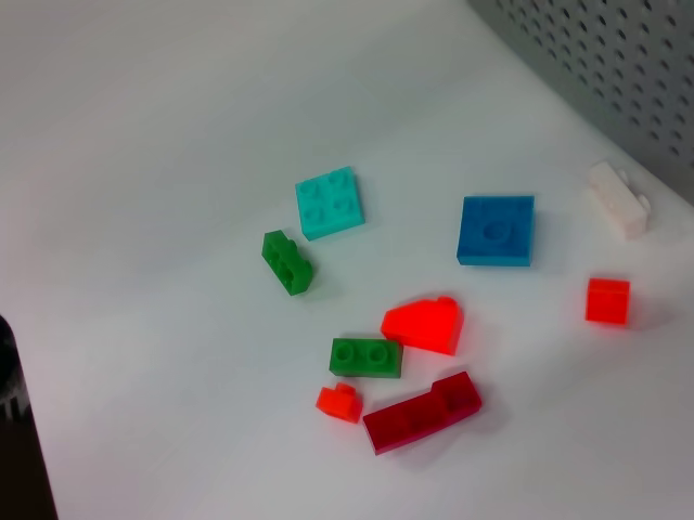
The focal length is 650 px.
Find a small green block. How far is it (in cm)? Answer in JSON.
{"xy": [355, 358], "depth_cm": 29.7}
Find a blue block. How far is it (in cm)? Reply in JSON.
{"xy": [497, 224], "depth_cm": 30.0}
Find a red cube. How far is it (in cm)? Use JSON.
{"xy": [608, 295], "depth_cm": 26.9}
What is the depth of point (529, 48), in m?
0.313
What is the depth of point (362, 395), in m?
0.299
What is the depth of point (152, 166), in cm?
40.4
